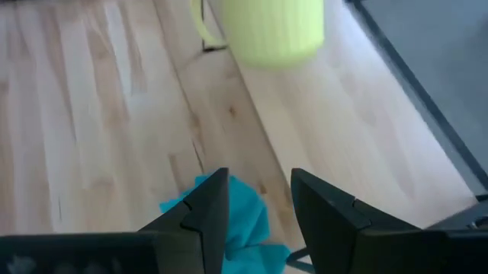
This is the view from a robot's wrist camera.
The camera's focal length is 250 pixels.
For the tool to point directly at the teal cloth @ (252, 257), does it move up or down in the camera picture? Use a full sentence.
In this camera frame, the fingers aim at the teal cloth once they move down.

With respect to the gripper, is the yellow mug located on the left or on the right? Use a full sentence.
Relative to the end effector, the yellow mug falls on the right.

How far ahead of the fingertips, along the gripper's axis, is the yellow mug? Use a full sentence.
The yellow mug lies ahead of the gripper tips, along the gripper axis, by 4.1 in.

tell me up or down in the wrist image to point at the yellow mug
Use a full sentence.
For pointing at the yellow mug, the required shift in the wrist image is up.

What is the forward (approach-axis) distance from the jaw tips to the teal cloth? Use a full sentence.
Only counting the approach direction, the teal cloth is forward of the fingertip plane by 6.0 in.

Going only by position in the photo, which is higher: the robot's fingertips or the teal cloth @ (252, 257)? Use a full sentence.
The robot's fingertips are higher in the photo.

